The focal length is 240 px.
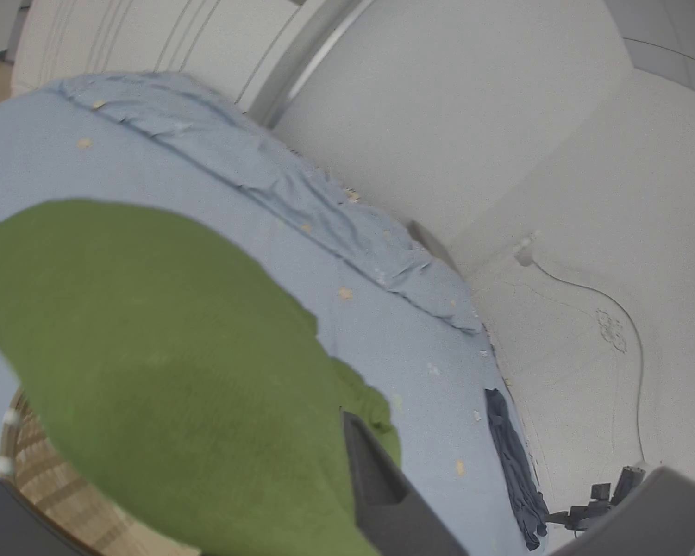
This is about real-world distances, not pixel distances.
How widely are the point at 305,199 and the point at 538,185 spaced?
170.5 centimetres

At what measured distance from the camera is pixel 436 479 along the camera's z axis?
1.118ft

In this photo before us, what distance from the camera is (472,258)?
5.331 ft

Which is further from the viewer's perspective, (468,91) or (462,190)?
(462,190)

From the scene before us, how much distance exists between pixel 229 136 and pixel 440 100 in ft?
4.388

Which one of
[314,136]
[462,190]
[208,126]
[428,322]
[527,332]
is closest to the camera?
[208,126]

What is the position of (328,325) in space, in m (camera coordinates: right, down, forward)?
(-0.032, 0.083, 0.415)

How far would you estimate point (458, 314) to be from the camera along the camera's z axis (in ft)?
2.862

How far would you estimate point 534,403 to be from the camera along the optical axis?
851mm

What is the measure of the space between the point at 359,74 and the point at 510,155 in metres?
1.155

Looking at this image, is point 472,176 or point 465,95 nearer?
point 465,95

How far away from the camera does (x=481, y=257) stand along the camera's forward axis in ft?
5.089

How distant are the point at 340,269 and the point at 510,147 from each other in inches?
66.44

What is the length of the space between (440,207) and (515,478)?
1.633 metres

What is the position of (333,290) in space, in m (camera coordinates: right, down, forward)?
(-0.029, 0.025, 0.490)

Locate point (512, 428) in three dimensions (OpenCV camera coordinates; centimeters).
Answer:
(54.6, 47.7, 60.7)

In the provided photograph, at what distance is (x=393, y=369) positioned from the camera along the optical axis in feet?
1.522

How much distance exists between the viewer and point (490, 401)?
2.216 feet

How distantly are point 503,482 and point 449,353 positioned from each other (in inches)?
16.82

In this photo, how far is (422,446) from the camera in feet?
1.230

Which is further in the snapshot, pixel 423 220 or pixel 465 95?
pixel 423 220

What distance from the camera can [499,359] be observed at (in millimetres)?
1089

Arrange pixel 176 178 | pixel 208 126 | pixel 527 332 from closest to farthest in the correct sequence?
pixel 176 178 → pixel 208 126 → pixel 527 332
